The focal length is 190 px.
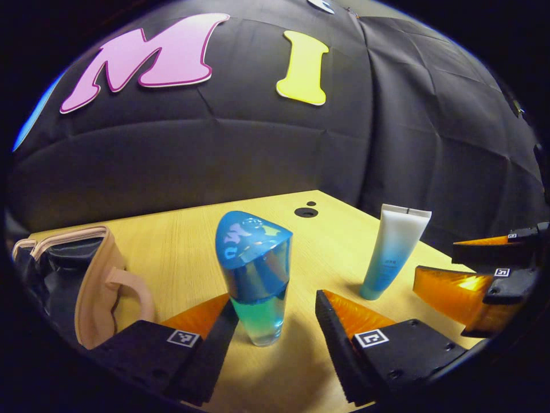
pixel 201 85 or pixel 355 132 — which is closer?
pixel 201 85

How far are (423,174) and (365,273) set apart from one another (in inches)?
20.11

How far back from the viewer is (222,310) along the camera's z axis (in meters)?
0.102

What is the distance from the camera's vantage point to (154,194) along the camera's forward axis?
34.6 cm

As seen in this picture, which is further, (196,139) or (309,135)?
(309,135)

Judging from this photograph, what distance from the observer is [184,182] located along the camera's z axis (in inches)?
14.42

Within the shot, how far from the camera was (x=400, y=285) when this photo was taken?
208 millimetres

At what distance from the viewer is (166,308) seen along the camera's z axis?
167 millimetres

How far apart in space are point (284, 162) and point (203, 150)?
0.204m

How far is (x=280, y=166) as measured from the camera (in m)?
0.455

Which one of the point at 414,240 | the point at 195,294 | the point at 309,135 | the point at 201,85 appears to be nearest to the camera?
the point at 414,240

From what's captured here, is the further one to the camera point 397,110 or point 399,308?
point 397,110

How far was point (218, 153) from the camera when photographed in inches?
14.51

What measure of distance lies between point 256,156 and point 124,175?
1.021ft

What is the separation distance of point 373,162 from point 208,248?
0.612 metres

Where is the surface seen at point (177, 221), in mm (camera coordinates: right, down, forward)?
(-212, 36, 358)

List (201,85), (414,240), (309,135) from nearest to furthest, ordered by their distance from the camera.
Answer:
(414,240)
(201,85)
(309,135)

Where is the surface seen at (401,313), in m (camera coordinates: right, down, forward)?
(0.169, 0.160, 0.159)

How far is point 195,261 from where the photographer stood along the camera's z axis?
0.846 ft

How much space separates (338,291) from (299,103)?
0.454 m

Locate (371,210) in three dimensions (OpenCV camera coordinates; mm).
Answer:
(379, 15, 649)

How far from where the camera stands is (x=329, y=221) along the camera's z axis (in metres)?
0.394

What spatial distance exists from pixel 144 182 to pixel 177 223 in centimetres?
13.0
